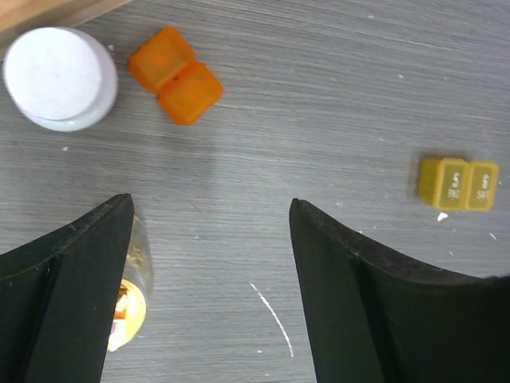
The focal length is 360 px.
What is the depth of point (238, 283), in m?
0.279
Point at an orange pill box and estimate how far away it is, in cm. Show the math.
Pixel: (164, 65)
Endpoints: (146, 43), (203, 112)
Size in pixels = sqrt((203 - 146)^2 + (112 - 43)^2) = 89 px
Physical size ≈ 5.5 cm
Distance = focal length * physical size / size in pixels = 360 * 5.5 / 89 = 22.2 cm
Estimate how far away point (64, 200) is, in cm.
24.1
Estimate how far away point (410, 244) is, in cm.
31.3
